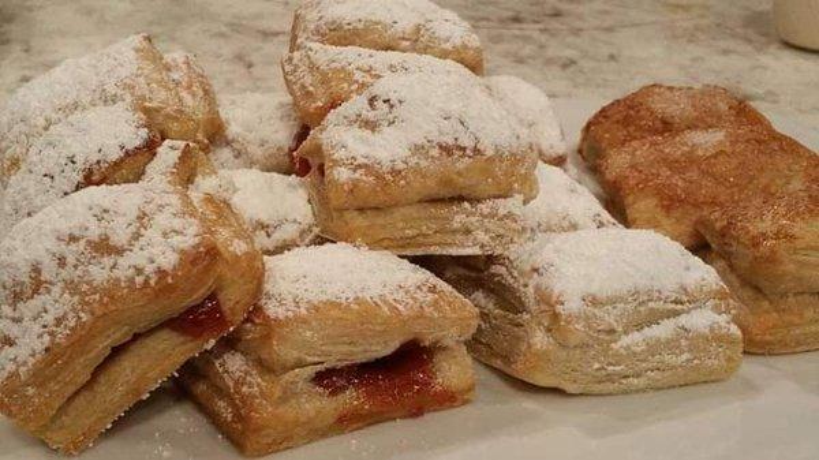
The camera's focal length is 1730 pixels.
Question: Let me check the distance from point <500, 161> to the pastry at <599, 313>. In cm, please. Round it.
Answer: 5 cm

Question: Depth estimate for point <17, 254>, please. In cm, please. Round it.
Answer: 43 cm

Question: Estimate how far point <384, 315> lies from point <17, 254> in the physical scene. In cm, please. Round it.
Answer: 9 cm

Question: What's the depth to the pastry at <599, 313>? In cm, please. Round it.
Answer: 46 cm

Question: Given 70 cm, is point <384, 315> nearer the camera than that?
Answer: yes

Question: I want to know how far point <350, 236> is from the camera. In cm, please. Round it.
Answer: 47 cm

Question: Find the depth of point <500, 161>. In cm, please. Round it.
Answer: 48 cm

